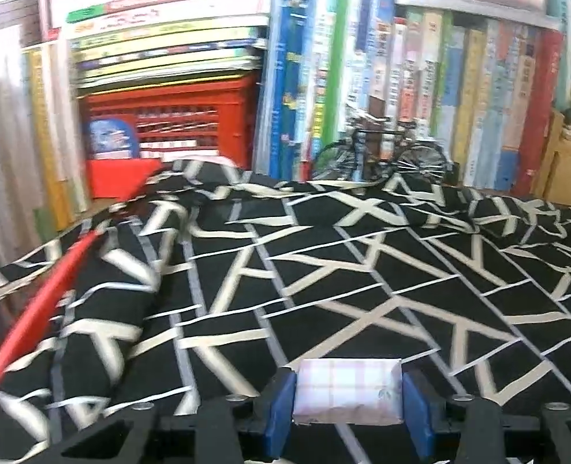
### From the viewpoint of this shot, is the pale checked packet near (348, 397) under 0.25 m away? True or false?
true

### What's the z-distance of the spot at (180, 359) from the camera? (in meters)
Close to 0.294 m.

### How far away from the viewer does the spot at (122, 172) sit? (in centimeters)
The spot at (122, 172) sits about 50.6 cm away.

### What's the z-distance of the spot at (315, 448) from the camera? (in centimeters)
Estimated at 23.2 cm.

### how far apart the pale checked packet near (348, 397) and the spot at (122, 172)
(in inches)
Roughly 18.1 in in a straight line.

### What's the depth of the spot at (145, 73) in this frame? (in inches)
The camera is 18.0 in from the spot at (145, 73).

